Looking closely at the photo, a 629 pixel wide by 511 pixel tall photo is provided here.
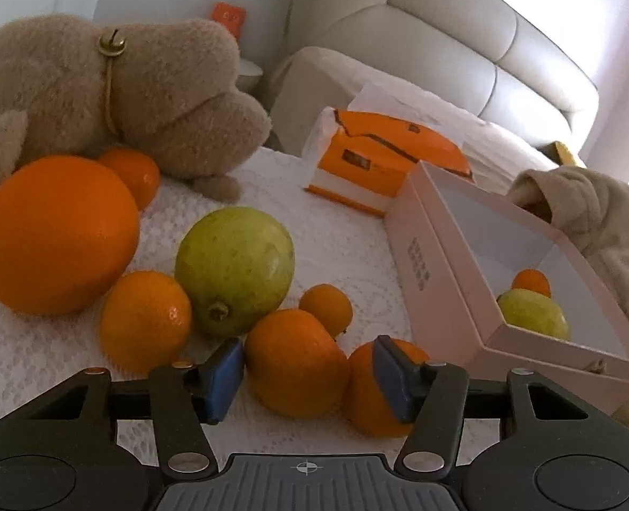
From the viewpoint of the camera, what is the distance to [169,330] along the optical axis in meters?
0.148

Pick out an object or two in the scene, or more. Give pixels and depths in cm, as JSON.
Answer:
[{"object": "pink cardboard box", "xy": [438, 272], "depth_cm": 25.1}, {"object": "round orange citrus fruit", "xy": [296, 361], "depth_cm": 15.4}]

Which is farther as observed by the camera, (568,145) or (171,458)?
(568,145)

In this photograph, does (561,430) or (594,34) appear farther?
(594,34)

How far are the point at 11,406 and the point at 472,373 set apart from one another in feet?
0.720

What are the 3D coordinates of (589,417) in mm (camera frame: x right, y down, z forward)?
(59, 35, 65)

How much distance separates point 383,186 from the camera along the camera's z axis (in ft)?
1.149

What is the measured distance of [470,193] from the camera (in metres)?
0.350

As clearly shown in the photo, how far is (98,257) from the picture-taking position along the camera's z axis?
148 mm

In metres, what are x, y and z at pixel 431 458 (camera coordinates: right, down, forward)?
(0.021, 0.036, 0.062)

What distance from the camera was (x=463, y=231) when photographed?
37.3 centimetres

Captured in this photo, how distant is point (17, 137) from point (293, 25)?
1.369 metres

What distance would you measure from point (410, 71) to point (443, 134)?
1.249 metres

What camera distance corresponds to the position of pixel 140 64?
0.209 meters

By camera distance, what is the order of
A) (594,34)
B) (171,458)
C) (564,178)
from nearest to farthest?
(171,458) < (564,178) < (594,34)

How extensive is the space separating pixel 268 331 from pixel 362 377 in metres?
0.045

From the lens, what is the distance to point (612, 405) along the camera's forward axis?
24.2 cm

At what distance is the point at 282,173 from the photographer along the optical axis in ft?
1.196
